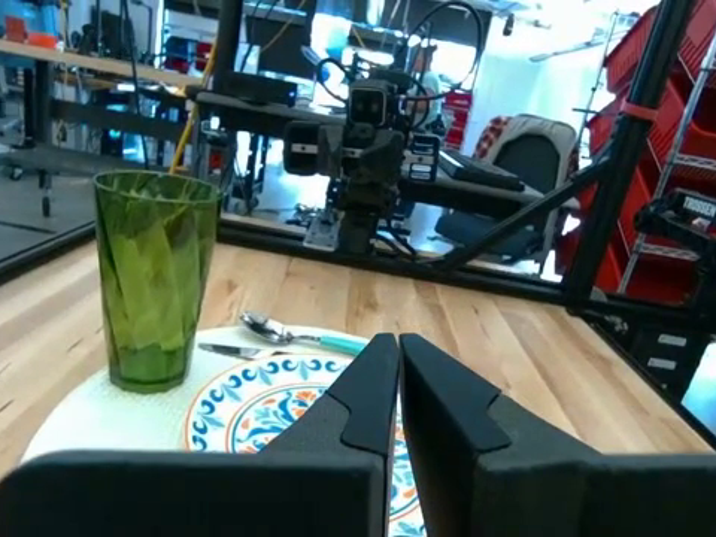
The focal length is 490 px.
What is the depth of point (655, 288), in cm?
174.8
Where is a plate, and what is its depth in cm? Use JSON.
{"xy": [264, 393], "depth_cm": 38.6}
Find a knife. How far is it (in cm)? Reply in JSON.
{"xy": [214, 348], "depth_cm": 45.2}
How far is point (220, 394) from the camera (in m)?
0.365
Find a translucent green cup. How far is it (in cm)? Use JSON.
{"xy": [158, 208], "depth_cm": 32.4}
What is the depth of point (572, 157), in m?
2.178
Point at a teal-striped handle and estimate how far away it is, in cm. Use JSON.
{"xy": [337, 343], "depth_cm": 48.8}
